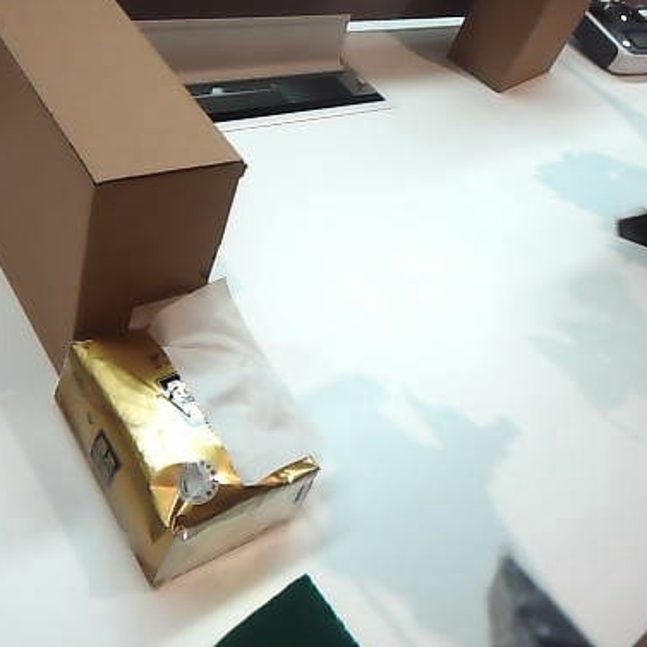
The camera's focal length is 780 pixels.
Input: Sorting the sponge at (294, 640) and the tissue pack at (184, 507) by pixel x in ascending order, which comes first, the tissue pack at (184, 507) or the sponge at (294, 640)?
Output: The tissue pack.
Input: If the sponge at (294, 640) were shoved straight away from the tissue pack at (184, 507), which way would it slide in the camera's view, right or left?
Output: Right.
